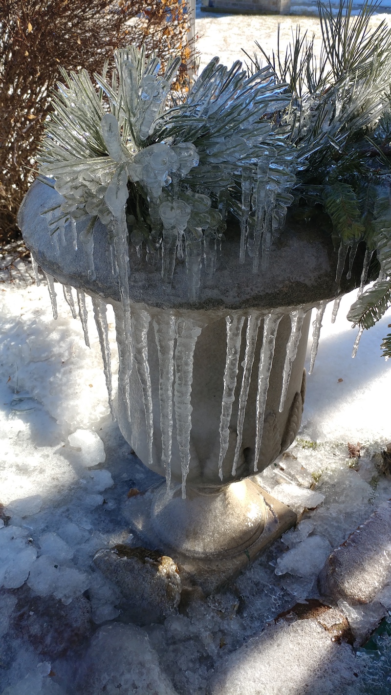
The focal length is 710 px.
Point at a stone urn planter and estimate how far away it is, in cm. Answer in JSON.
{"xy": [189, 291], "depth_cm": 74.0}
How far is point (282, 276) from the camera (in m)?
0.75
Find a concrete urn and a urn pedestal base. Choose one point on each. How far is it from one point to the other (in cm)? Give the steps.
Concrete urn: pixel (204, 370), depth ≈ 91.5 cm
Urn pedestal base: pixel (217, 558), depth ≈ 115.3 cm
Difference across the image ≈ 31.5 cm
Depth difference = 115.3 − 91.5 = 23.8 cm
Straight-line distance = √(difference across the image² + depth difference²) = √(31.5² + 23.8²) = 39.5 cm
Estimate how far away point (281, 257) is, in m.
0.75
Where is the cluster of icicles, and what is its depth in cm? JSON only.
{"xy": [182, 366], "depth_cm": 83.7}
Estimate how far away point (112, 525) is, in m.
1.24
